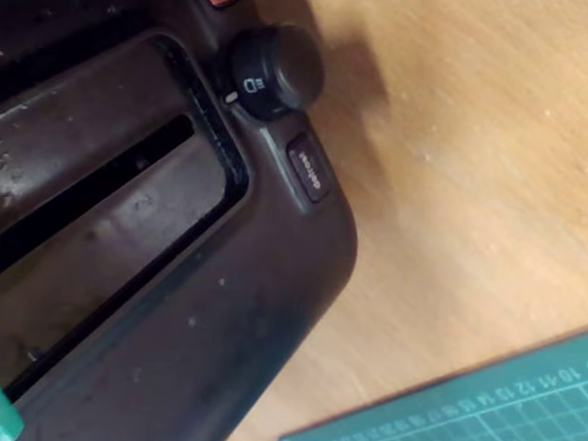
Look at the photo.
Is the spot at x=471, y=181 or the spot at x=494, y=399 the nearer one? the spot at x=471, y=181
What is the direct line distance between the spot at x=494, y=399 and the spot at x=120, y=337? around 24.6 cm
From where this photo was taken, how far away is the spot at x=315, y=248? around 30.9 cm
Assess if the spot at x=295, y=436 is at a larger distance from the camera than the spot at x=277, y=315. yes
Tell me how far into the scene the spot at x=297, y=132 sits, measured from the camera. around 29.8 cm
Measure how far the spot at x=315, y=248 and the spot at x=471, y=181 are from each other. around 8.4 cm
